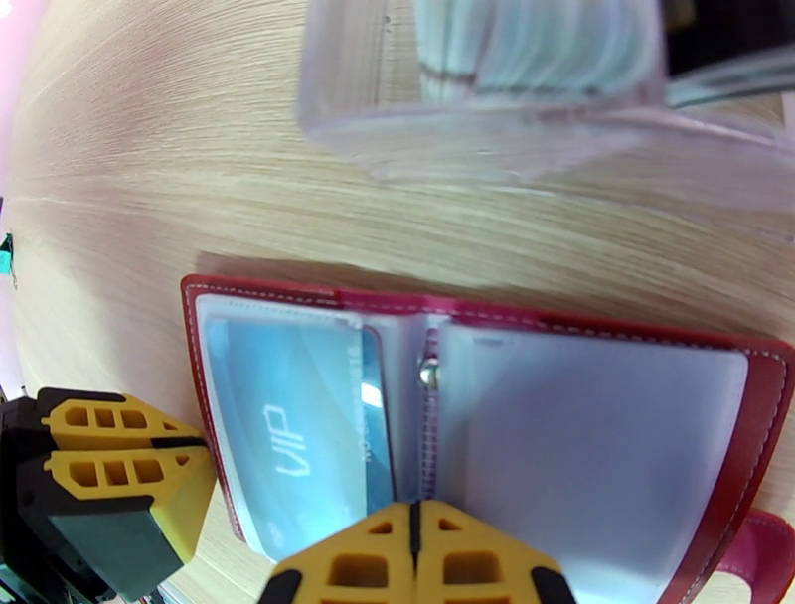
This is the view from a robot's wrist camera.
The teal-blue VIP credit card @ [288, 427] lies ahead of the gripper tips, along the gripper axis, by 0.6 inches.
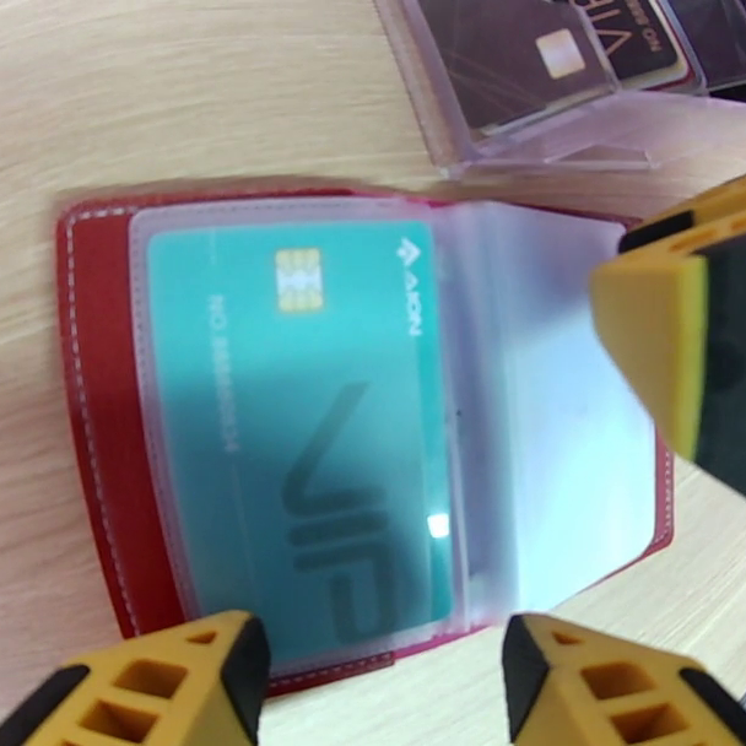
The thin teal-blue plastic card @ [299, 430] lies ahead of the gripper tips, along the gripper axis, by 0.8 inches.
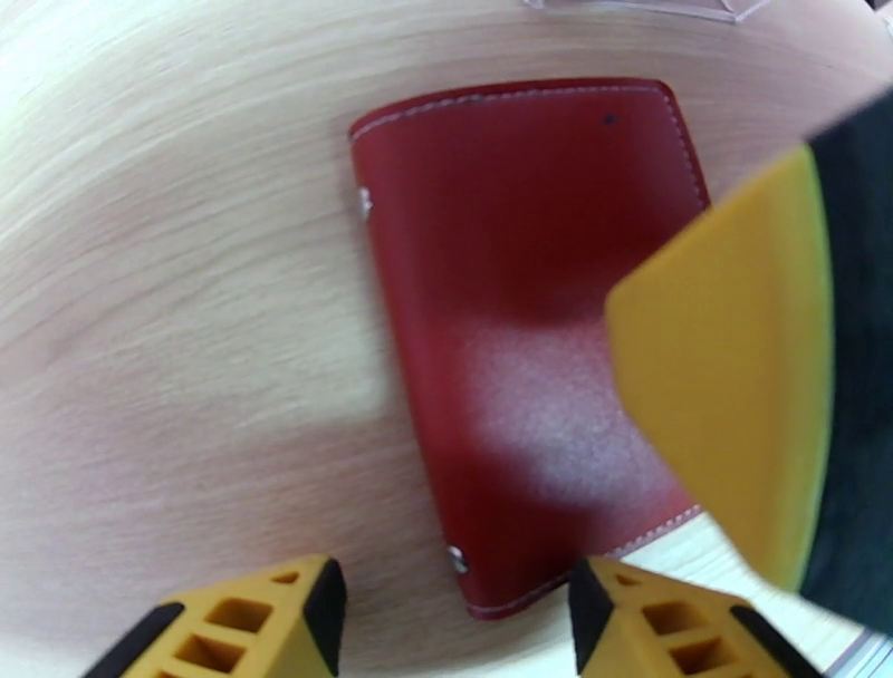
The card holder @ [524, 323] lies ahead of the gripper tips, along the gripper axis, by 0.8 inches.
